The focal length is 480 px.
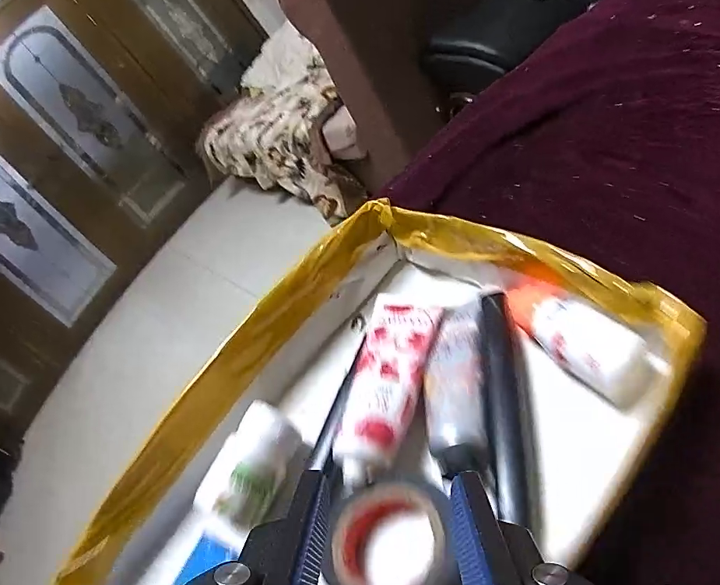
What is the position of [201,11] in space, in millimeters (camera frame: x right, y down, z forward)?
(-1025, -1865, 2620)

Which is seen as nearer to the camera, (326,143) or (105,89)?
(326,143)

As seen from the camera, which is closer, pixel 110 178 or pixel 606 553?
pixel 606 553

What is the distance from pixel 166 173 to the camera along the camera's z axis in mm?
2791

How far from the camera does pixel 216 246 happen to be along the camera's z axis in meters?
2.40

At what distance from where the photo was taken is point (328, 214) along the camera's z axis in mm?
1873

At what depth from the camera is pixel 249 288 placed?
1.95 meters

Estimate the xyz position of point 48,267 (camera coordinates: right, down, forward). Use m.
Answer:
(-1.855, -0.222, 2.443)

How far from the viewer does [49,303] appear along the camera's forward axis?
2487mm

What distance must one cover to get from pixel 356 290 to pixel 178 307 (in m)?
2.12

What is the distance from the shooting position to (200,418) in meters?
0.23

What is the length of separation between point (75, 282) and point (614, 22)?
2.95 meters

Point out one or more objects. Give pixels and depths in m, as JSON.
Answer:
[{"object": "black tape roll", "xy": [392, 551], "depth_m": 0.168}, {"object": "rose-print tube", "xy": [392, 377], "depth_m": 0.202}]

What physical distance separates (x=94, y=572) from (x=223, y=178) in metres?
2.85

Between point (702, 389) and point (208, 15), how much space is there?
3.33m

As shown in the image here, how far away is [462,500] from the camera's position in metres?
0.10

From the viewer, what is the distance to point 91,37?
224.2cm

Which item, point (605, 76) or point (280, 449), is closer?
point (280, 449)
